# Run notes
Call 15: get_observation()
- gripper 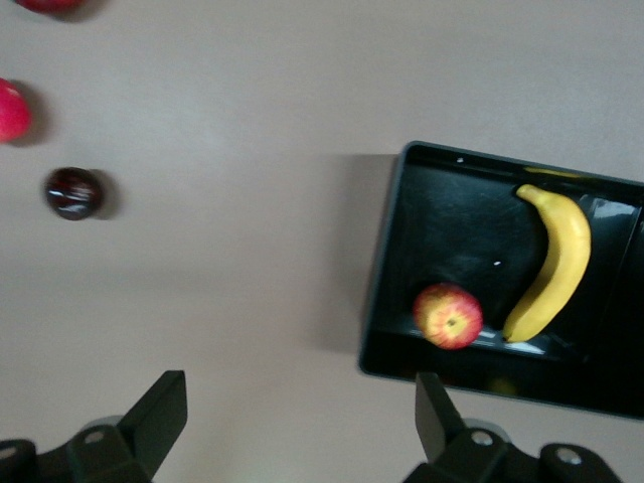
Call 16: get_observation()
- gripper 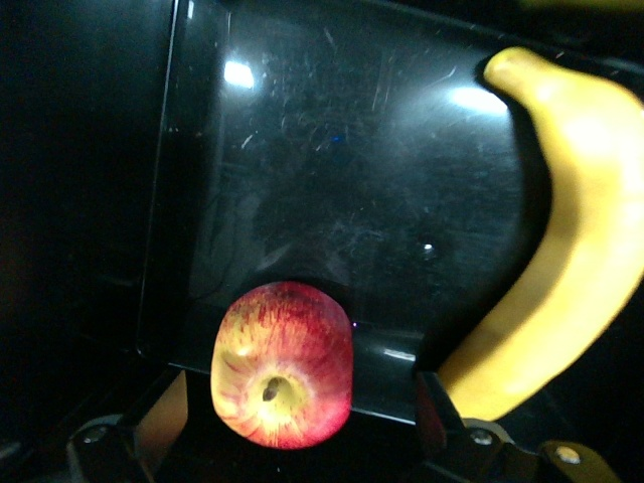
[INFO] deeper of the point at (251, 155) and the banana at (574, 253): point at (251, 155)
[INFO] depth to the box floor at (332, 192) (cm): 20.2
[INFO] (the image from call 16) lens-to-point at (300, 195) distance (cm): 20.4
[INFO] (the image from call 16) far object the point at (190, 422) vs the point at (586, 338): point at (190, 422)
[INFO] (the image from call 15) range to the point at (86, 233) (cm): 48.6
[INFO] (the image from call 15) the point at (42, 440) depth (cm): 55.2
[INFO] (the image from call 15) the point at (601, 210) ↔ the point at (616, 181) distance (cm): 12.1
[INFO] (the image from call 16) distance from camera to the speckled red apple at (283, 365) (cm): 16.0
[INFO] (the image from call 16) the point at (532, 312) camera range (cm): 18.1
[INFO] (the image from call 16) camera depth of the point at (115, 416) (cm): 12.8
